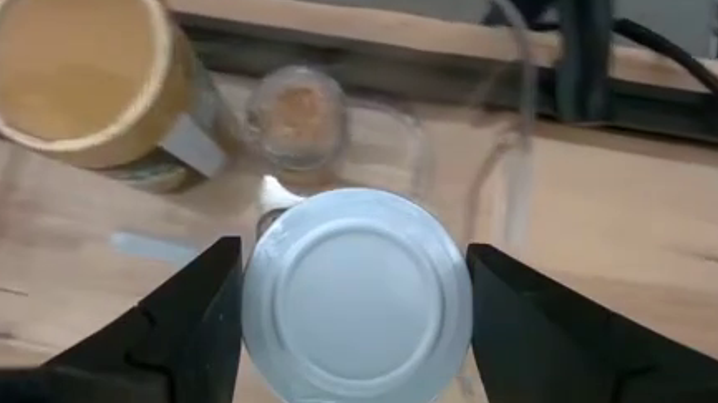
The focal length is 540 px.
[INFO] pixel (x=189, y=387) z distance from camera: 67 millimetres
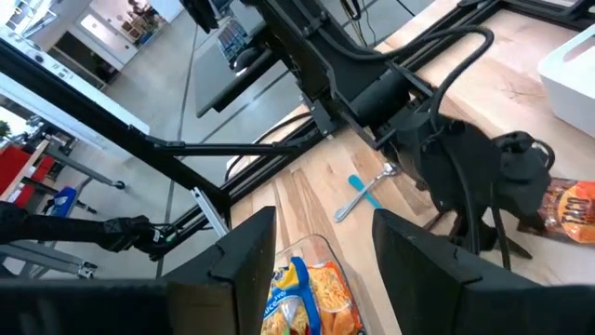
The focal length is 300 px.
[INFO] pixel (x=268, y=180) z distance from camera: 725 millimetres
